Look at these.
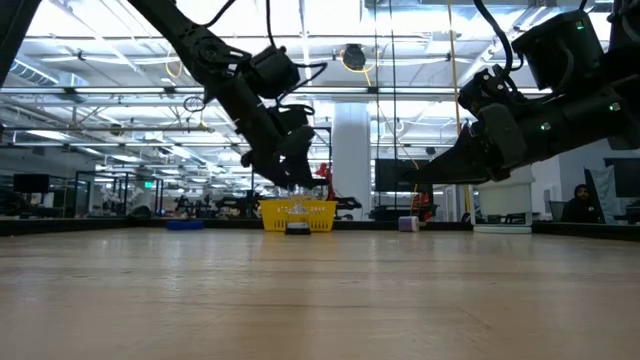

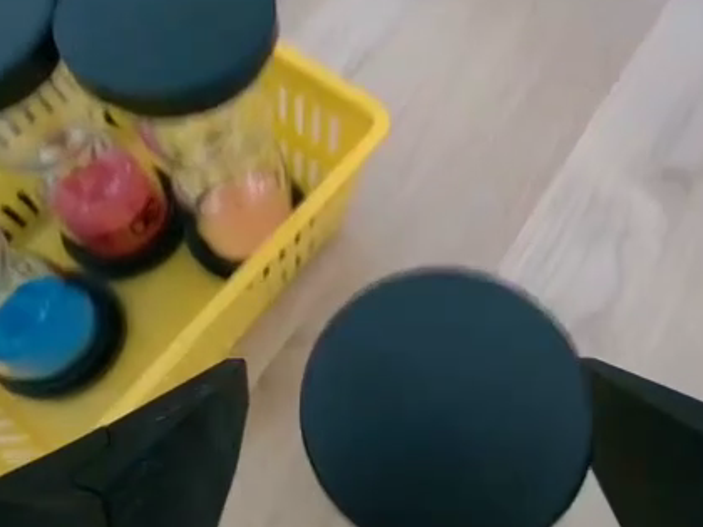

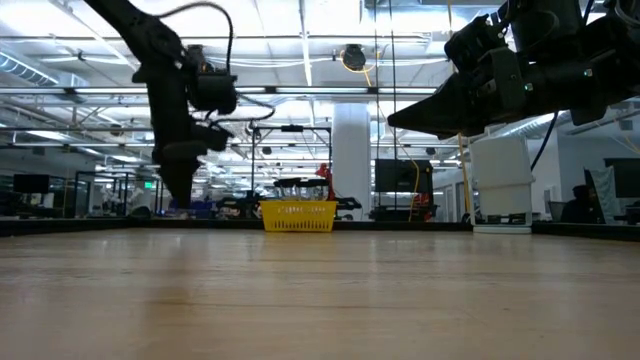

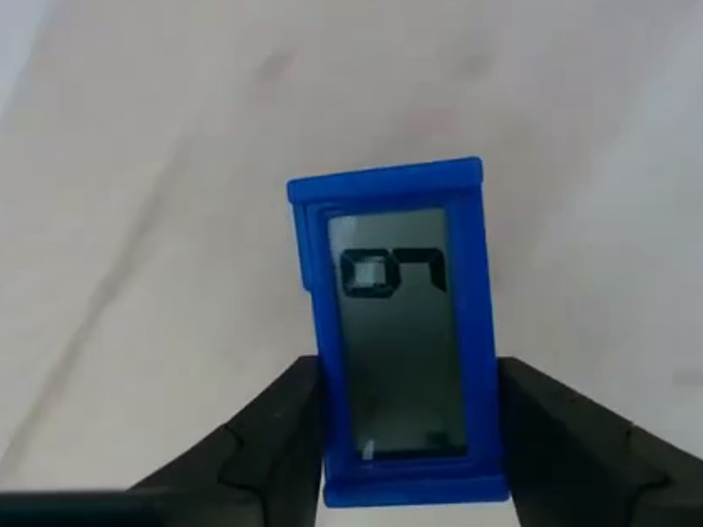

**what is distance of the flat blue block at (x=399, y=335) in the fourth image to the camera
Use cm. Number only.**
9.8

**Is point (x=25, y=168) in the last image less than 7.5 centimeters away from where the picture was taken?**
No.

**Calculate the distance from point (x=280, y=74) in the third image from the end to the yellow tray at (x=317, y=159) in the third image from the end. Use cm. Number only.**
2.9

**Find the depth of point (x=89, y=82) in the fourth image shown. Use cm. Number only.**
14.6

